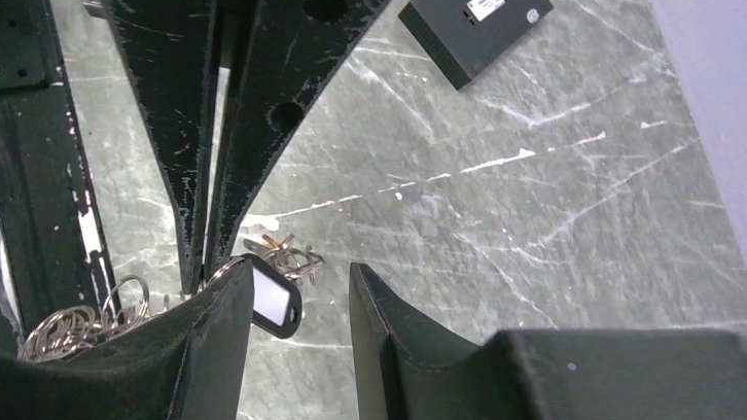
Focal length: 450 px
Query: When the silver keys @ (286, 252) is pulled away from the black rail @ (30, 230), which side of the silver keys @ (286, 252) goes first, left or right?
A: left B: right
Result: B: right
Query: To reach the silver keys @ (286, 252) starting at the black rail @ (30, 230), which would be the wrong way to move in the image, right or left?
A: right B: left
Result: B: left
